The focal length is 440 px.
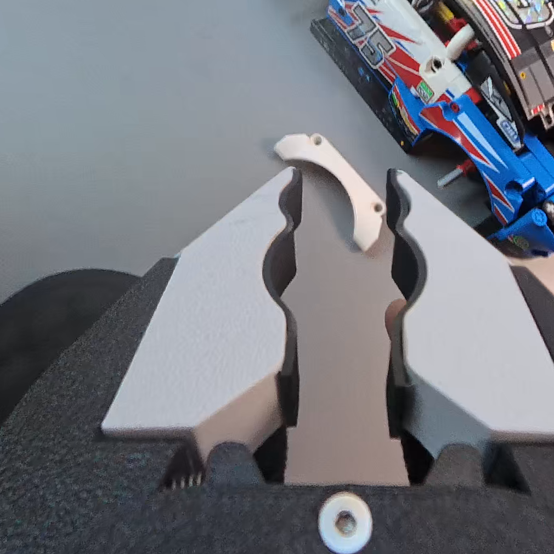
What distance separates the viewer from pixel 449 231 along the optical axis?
3.83 inches

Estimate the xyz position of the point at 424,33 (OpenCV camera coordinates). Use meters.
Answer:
(0.074, -0.122, 0.197)

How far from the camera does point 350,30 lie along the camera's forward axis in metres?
0.23

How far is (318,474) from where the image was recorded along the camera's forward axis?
0.20 meters

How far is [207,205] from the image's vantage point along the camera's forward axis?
0.23 m

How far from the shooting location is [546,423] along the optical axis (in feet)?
0.20

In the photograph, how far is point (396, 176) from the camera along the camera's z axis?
0.394 ft

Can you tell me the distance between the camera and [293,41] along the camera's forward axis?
0.25m

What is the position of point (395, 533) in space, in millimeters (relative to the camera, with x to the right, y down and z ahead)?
(14, 28, 52)

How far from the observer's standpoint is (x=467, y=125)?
0.626 feet

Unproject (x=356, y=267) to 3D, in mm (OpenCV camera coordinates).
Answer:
(42, -6, 223)

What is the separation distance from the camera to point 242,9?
0.25 m
